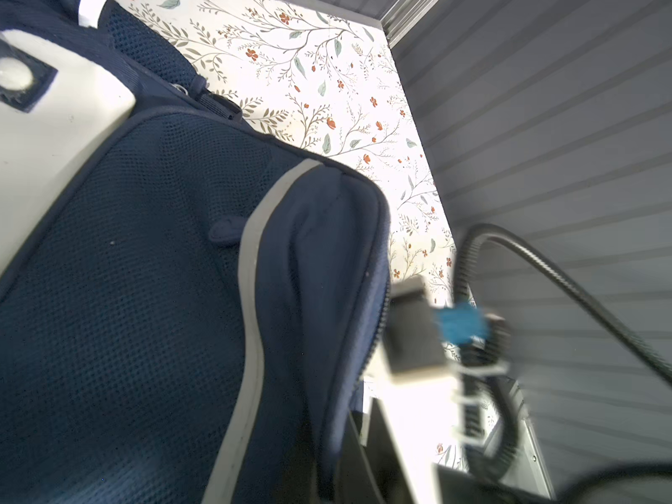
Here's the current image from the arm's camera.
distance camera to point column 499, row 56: 47.9 centimeters
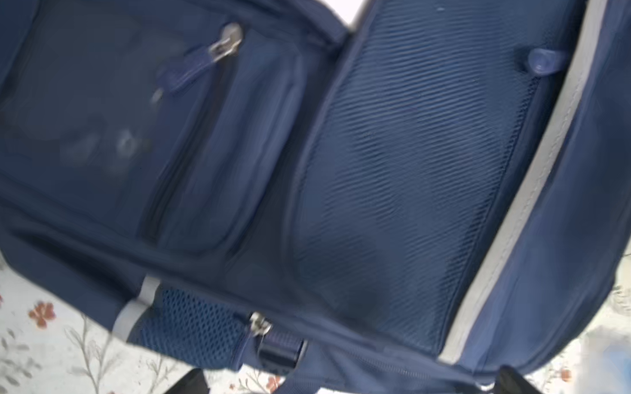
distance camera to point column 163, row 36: 16.0 centimeters
